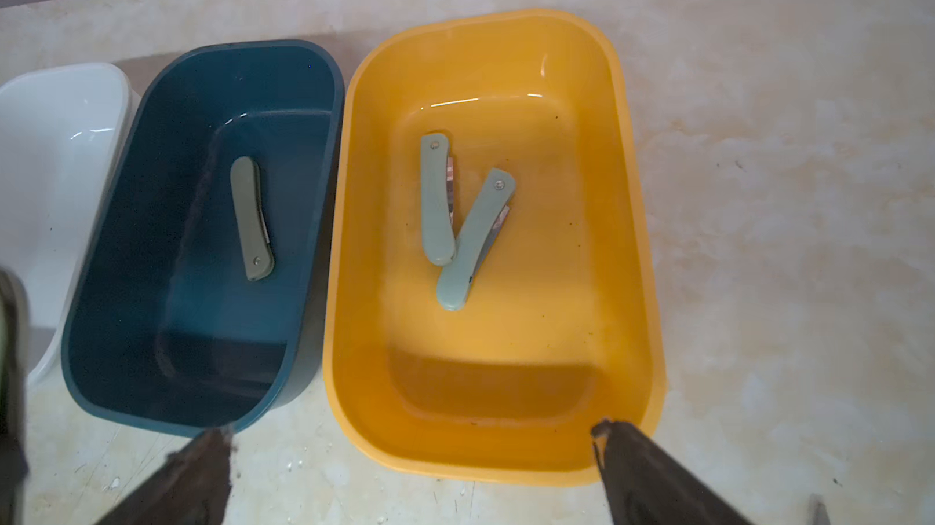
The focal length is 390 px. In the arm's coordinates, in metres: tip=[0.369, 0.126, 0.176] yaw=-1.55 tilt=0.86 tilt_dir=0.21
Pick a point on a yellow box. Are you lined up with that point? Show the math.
Yellow box: at (475, 393)
Where the gripper would land if lowered vertically: (466, 426)
Offset right in the image ≈ 0.006 m
Offset up in the image ≈ 0.018 m
Image right, in the arm's axes = (cos(yaw), sin(yaw)) = (cos(-1.55), sin(-1.55)) = (0.021, -1.000)
Image up, in the arm's axes = (-sin(yaw), cos(yaw)) = (1.000, 0.021)
Move = offset right · image right + offset up · image up = 0.006 · (0.021, -1.000) + 0.018 · (1.000, 0.021) = (0.018, -0.006) m
Target = tip + move = (0.369, 0.126) + (0.018, -0.006) = (0.387, 0.120) m
Length of the move = √(0.018² + (-0.006)²) = 0.019 m
Lined up (within 0.02 m)? 0.019 < 0.02, so yes
